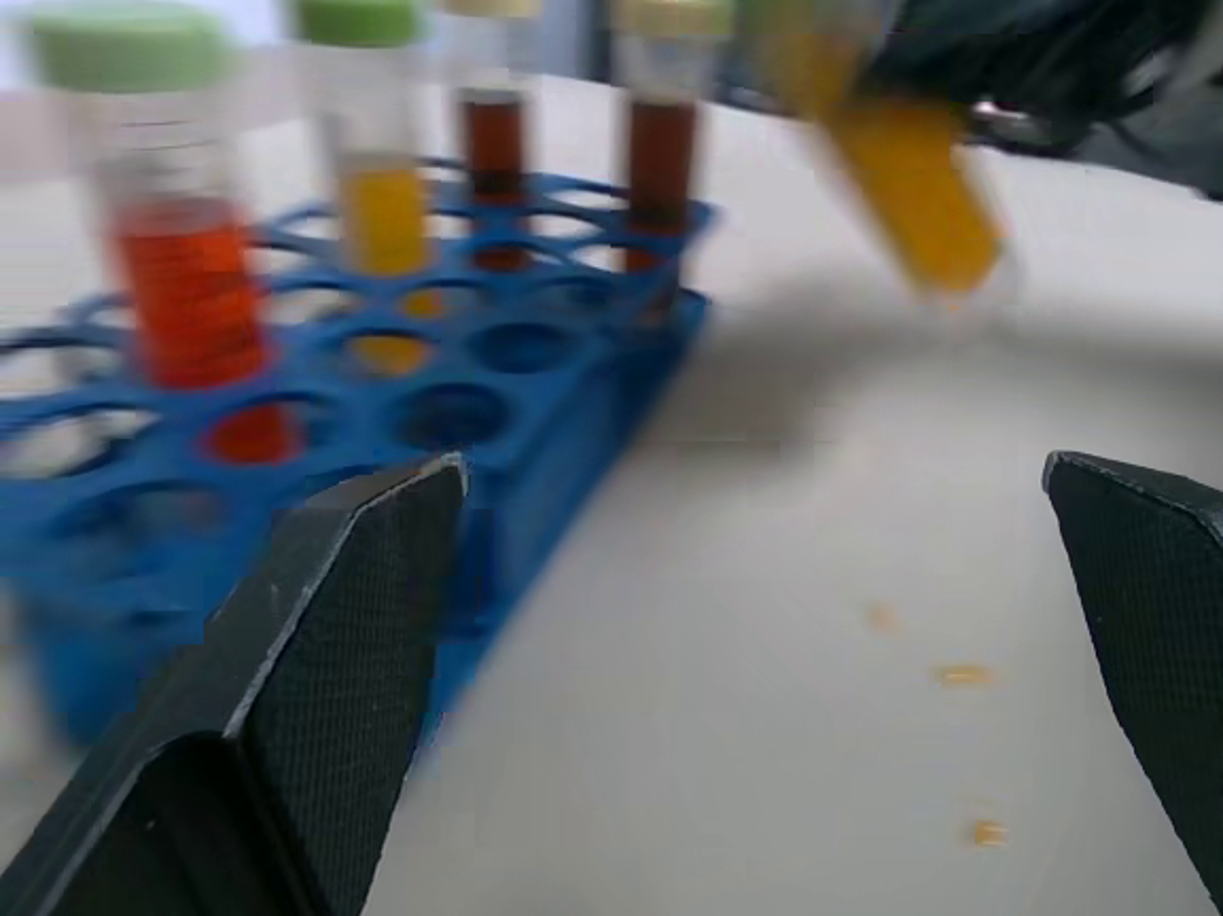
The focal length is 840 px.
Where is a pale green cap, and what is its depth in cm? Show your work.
Position in the image: (331, 13)
Endpoints: (287, 13), (418, 13)
Apparent size = 418 - 287 = 131 px
True size ≈ 3.2 cm
Depth = focal length · true size / apparent size = 840 · 3.2 / 131 = 20.5 cm
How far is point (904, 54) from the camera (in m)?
0.185
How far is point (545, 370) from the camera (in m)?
0.223
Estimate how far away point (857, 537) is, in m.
0.229
